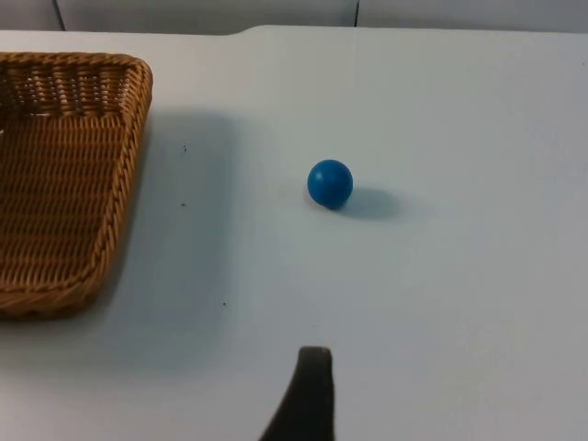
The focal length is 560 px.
To back away from the basket @ (55, 184), should the gripper move toward the right or left side of the image?

right

If the basket @ (55, 184) swapped spots with whatever lies at the centre of the frame, would the basket @ (55, 184) head left or right?

right

